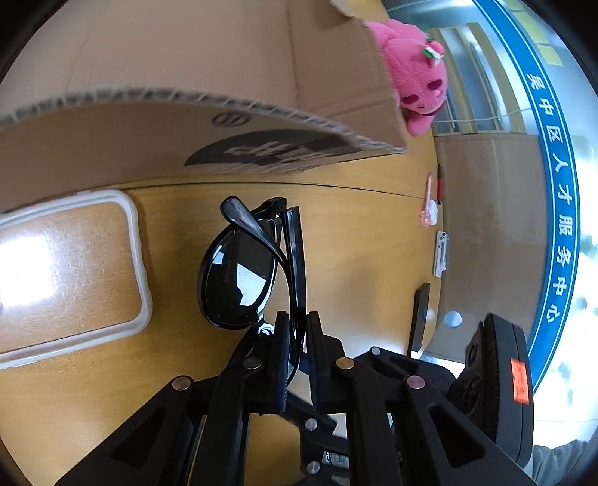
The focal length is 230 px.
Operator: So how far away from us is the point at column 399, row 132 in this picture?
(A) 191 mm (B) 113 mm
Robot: (B) 113 mm
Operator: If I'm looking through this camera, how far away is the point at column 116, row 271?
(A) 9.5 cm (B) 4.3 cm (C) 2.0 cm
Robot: (A) 9.5 cm
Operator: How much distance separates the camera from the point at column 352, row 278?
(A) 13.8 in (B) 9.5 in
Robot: (B) 9.5 in
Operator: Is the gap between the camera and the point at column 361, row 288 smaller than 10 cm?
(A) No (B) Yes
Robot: (A) No
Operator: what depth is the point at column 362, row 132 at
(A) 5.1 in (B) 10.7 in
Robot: (A) 5.1 in
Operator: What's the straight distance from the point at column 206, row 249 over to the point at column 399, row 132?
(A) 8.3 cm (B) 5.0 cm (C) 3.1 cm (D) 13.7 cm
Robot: (D) 13.7 cm
